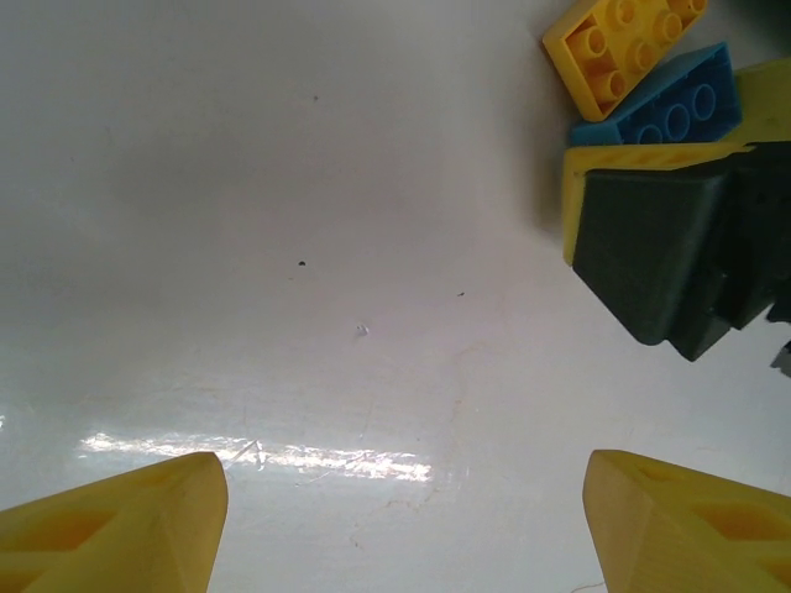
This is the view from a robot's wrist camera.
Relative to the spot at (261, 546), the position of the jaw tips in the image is higher.
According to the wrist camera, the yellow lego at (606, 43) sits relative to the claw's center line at 7.8 centimetres up.
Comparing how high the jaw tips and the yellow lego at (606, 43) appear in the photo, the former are lower.
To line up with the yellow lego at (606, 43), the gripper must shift right.
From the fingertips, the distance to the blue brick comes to 16.8 centimetres.
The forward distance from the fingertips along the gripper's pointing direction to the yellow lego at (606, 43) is 10.5 centimetres.
